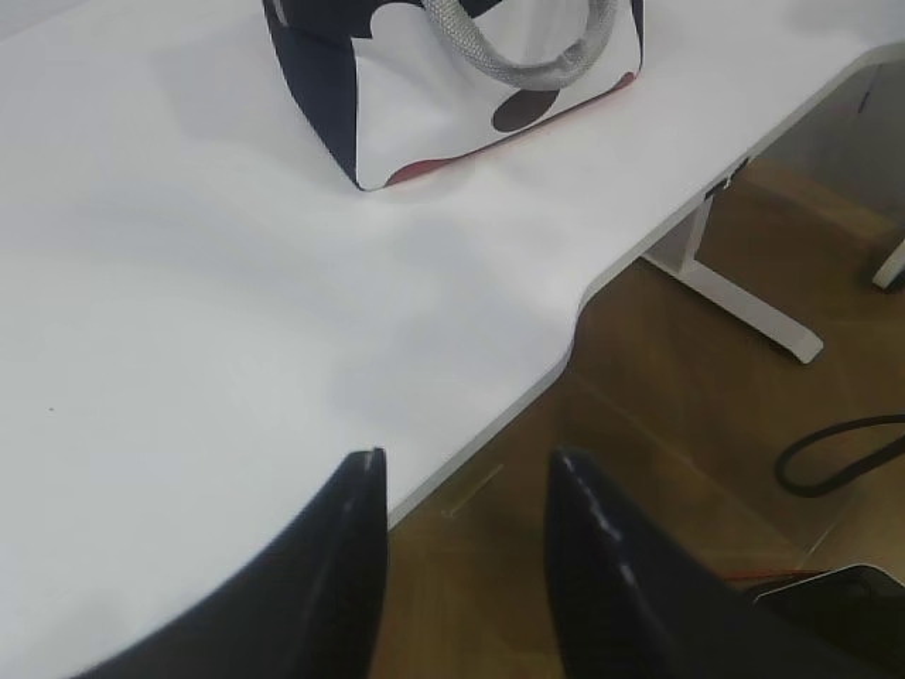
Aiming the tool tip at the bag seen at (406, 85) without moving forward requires 32 mm left and 56 mm up.
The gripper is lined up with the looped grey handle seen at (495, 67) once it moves 17 mm right and 67 mm up.
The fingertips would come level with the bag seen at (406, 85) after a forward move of 322 mm.
